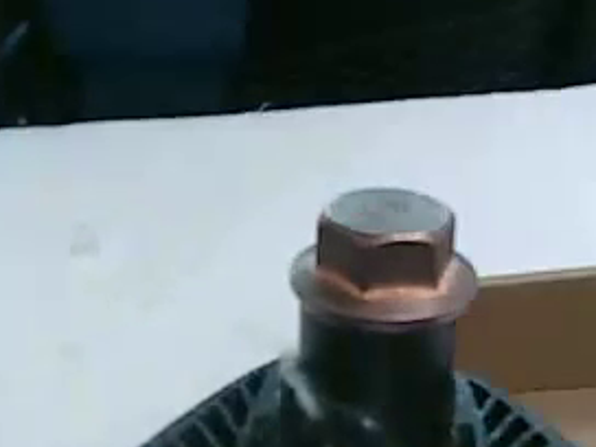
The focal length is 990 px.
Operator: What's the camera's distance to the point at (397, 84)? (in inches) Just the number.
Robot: 26.8
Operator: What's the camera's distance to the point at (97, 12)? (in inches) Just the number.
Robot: 19.9
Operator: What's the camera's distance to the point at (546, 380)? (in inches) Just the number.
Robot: 12.3
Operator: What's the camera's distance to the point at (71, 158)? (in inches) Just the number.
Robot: 18.9
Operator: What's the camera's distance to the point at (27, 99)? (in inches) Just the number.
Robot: 30.7
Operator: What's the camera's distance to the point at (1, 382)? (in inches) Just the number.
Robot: 14.3
